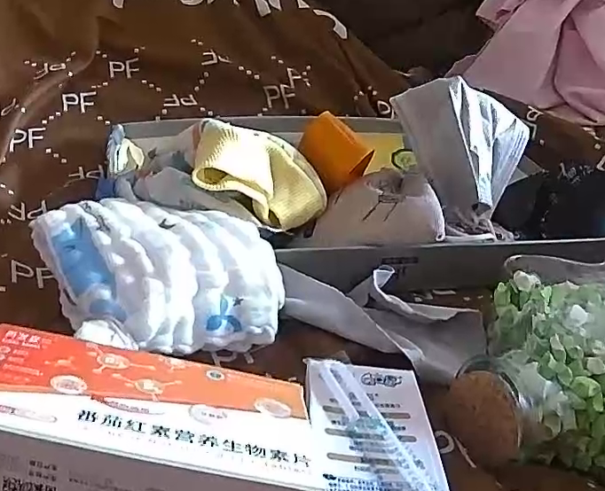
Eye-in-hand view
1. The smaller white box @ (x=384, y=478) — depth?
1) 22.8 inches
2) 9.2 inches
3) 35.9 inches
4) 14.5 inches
2) 9.2 inches
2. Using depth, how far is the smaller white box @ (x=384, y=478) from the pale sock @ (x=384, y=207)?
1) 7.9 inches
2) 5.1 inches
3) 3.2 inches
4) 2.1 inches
1) 7.9 inches
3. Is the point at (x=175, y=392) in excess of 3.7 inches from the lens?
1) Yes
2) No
1) Yes
